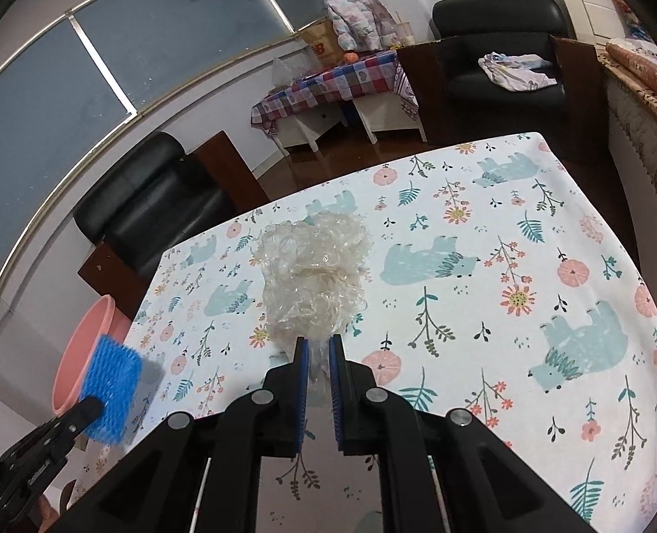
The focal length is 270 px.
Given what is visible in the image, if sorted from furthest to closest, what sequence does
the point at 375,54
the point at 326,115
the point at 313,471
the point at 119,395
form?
the point at 326,115
the point at 375,54
the point at 119,395
the point at 313,471

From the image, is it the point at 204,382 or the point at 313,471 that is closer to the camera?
the point at 313,471

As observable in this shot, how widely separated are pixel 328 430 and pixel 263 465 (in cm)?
4.5

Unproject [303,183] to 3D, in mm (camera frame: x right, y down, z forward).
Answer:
(-147, -501, 1589)

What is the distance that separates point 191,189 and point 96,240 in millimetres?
659

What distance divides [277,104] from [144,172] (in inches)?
39.67

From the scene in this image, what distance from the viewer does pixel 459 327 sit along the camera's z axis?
0.131 m

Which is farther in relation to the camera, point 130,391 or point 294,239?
point 130,391

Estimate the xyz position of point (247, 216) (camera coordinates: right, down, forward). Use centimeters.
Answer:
(-9.5, -5.9, 31.0)

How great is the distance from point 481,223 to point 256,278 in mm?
191

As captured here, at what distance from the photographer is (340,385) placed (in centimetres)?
8.3

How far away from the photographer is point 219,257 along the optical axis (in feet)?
0.980

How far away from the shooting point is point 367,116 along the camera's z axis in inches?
56.02

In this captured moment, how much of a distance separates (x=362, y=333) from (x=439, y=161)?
6.92 inches

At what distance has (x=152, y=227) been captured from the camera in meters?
1.236

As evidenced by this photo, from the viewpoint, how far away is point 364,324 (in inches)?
6.29

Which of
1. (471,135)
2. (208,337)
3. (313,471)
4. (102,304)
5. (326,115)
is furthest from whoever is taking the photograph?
(326,115)

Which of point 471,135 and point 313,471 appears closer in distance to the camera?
point 313,471

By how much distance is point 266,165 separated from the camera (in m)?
2.072

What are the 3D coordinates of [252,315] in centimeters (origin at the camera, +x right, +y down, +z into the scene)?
(-6.1, 3.9, 21.0)

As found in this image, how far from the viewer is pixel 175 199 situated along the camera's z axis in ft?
4.399

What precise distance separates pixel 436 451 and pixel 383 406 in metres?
0.022

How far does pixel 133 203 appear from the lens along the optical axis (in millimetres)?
1235
